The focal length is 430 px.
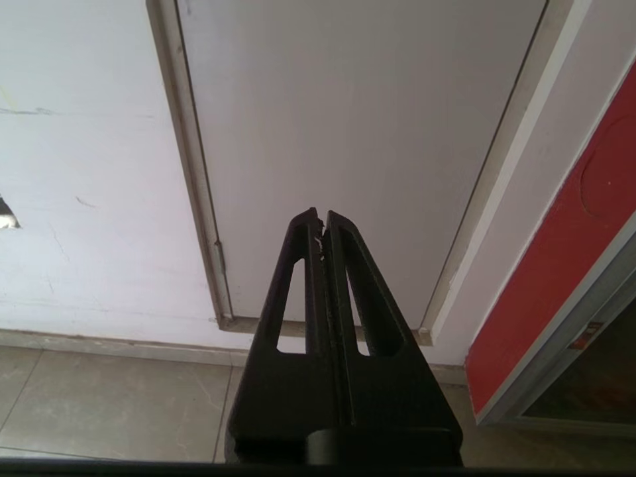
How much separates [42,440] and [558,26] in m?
1.423

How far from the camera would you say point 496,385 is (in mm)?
946

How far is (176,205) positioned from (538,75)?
65.0cm

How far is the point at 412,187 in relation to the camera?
815 millimetres

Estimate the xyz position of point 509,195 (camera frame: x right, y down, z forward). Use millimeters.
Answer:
(331, -75, 777)

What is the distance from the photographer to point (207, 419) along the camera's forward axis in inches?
45.13

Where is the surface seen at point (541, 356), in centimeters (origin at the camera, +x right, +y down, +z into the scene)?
(40.1, 21.3, 80.4)

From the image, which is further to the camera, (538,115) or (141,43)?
(538,115)

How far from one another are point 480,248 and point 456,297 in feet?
0.525

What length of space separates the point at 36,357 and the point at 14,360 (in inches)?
2.56

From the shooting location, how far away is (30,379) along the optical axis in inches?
46.76

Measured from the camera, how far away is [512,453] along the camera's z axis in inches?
44.65

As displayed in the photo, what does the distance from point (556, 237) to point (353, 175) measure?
1.177 ft

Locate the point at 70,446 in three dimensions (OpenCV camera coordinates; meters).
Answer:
(-0.651, 0.547, 1.072)

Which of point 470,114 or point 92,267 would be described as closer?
point 470,114

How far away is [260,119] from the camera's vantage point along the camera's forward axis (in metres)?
0.725

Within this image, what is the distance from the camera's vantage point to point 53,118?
702 mm

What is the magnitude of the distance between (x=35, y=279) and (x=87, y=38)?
2.252 feet

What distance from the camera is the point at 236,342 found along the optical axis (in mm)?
1189

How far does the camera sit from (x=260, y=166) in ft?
2.599

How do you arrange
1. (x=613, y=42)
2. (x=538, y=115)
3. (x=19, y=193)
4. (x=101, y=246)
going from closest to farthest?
(x=613, y=42), (x=538, y=115), (x=19, y=193), (x=101, y=246)

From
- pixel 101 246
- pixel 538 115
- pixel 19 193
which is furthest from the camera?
pixel 101 246

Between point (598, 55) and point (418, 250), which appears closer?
point (598, 55)
